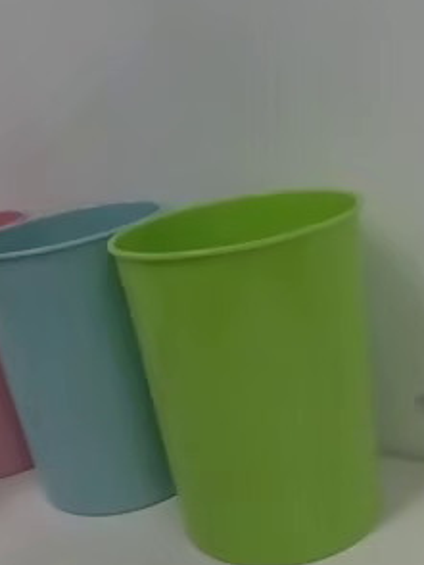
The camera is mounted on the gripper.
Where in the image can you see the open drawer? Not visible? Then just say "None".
None

